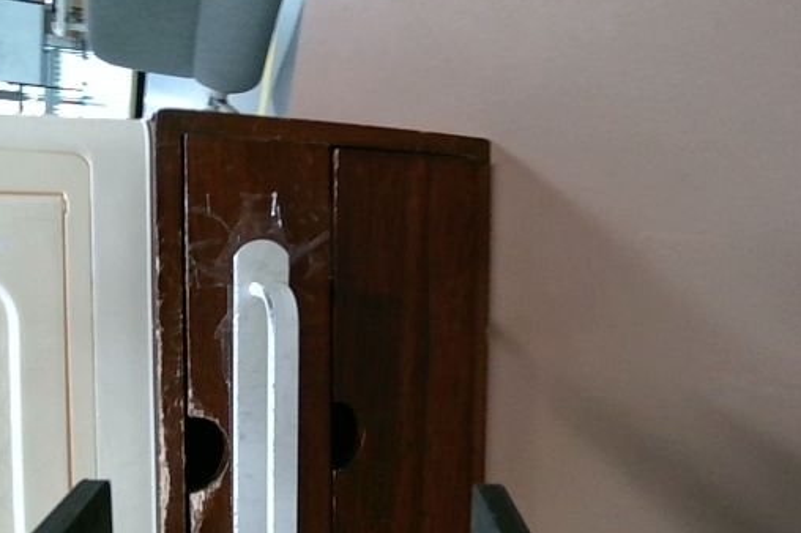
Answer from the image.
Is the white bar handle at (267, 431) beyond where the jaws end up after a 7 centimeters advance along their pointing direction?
Yes.

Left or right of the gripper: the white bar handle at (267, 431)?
Left.

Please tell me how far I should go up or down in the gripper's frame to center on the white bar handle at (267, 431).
Down by 5.7 centimeters.

